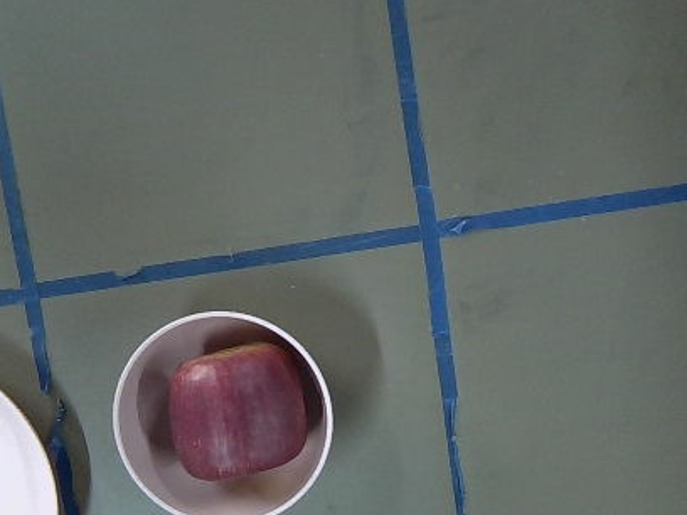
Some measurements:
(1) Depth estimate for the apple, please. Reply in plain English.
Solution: Looking through the camera, the apple is about 404 mm away.
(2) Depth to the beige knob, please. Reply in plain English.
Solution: I can't spot any beige knob.
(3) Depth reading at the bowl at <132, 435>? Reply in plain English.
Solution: In this image, the depth of the bowl at <132, 435> is roughly 433 mm.
